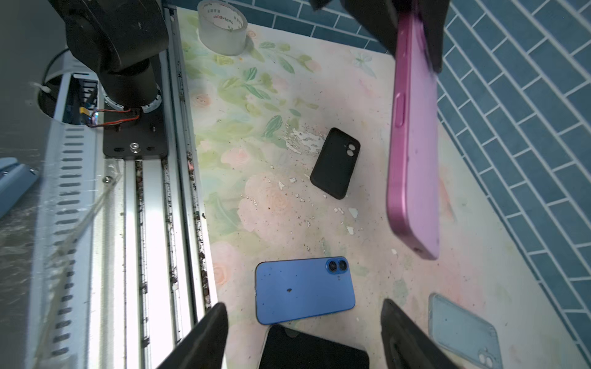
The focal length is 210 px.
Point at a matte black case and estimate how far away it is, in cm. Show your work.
Position in the image: (335, 164)
Endpoints: (319, 156), (353, 170)
Apparent size = sqrt((353 - 319)^2 + (170 - 156)^2) = 37 px
Physical size: about 7.8 cm
Distance = focal length * physical size / apparent size = 210 * 7.8 / 37 = 44.3 cm
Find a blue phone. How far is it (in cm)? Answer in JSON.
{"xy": [304, 287], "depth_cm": 29.6}
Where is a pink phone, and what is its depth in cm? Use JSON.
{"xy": [413, 177], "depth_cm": 8.3}
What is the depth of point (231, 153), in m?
0.346
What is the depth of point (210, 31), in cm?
40.0
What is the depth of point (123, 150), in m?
0.280
